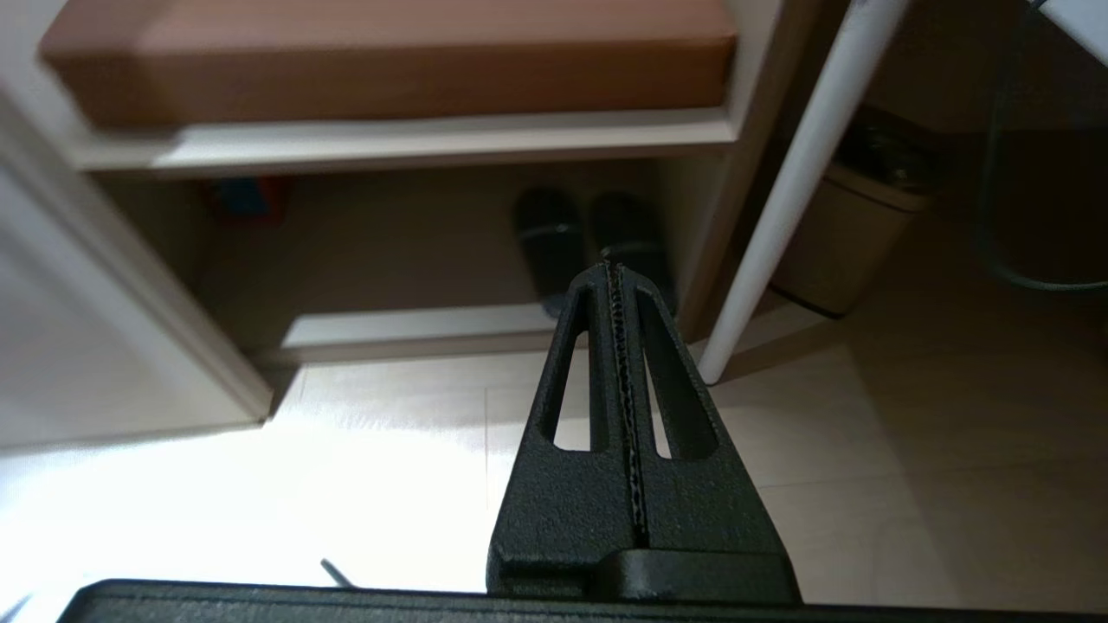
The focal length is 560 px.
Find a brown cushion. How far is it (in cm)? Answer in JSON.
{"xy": [159, 61], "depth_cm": 53.6}
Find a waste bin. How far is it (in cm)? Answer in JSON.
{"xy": [871, 195], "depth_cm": 76.8}
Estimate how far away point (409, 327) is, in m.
0.88
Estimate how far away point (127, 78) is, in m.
0.55
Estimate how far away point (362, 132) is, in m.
0.59
